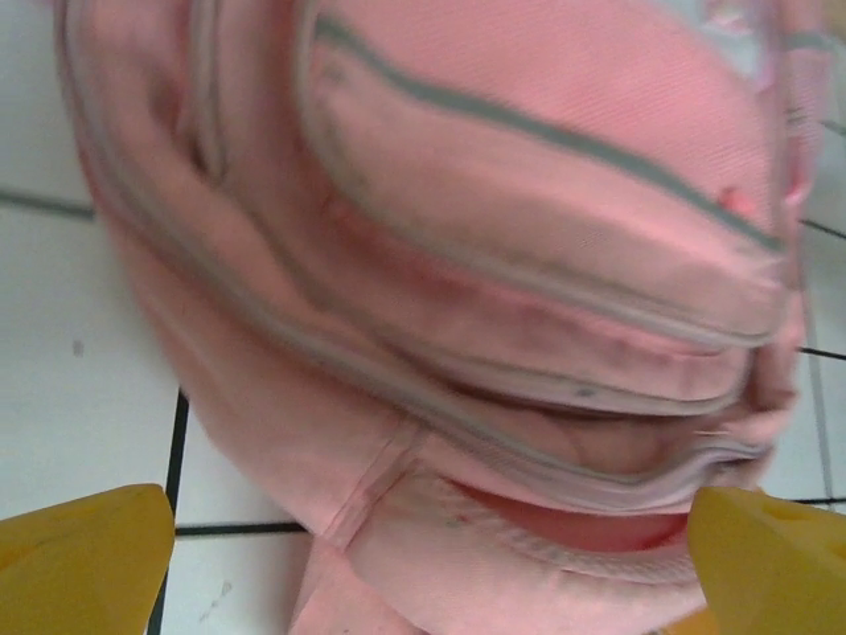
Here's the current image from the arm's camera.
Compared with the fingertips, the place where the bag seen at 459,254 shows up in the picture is higher.
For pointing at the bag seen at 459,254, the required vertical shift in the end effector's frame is up.
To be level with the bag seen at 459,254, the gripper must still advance 8.0 centimetres.
